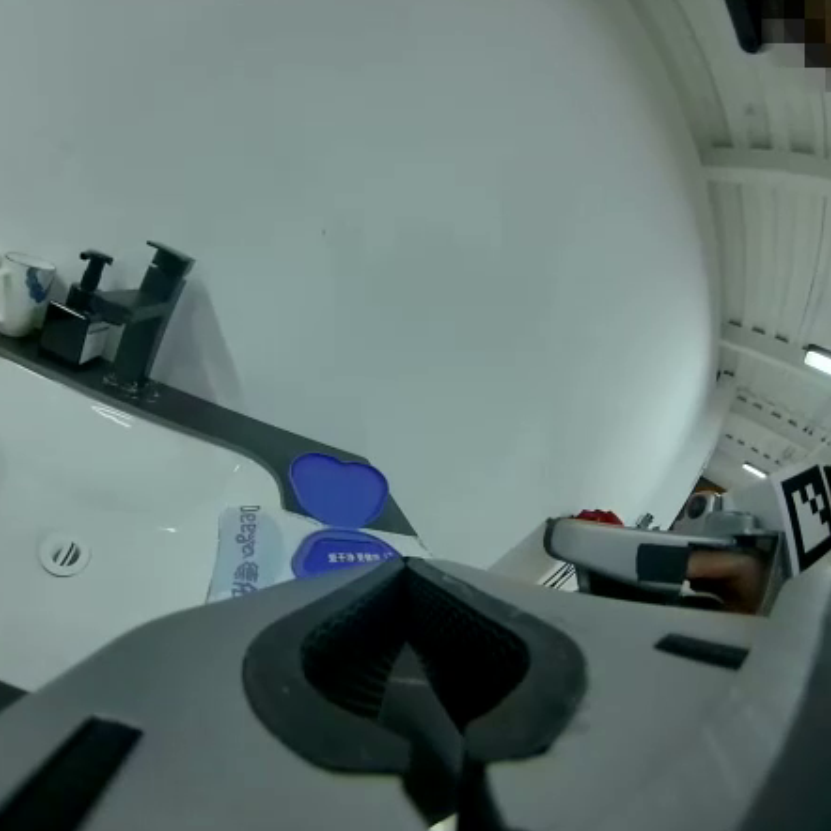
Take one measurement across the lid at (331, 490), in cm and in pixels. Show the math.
Actual span ≈ 10.2 cm
Endpoints: (290, 480), (383, 504)
Span in the image = √((383 - 290)² + (504 - 480)²) = 96 px
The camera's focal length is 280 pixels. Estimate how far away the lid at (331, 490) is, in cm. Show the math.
Depth = focal length × actual span / span in the image = 280 × 10.2 / 96 = 29.8 cm
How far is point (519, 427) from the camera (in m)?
0.708
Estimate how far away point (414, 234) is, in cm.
40.7
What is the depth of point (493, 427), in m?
0.664
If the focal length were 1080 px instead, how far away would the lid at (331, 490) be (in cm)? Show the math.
Depth = focal length × actual span / span in the image = 1080 × 10.2 / 96 = 114.8 cm
